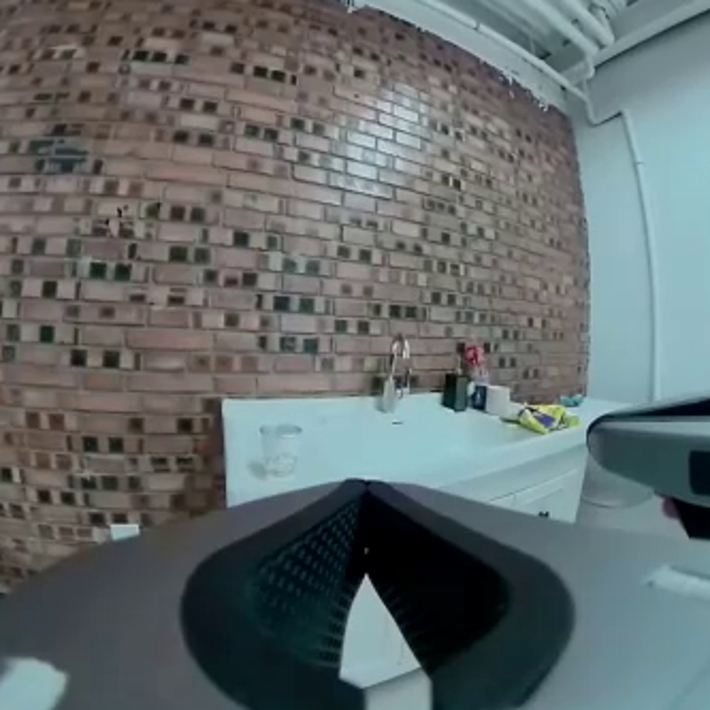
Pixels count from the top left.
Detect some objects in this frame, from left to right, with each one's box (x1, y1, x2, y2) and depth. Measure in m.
1. clear plastic cup: [260, 424, 303, 478]; 0.521 m
2. silver faucet: [382, 335, 412, 412]; 1.074 m
3. yellow cleaning cloth: [518, 405, 580, 435]; 0.851 m

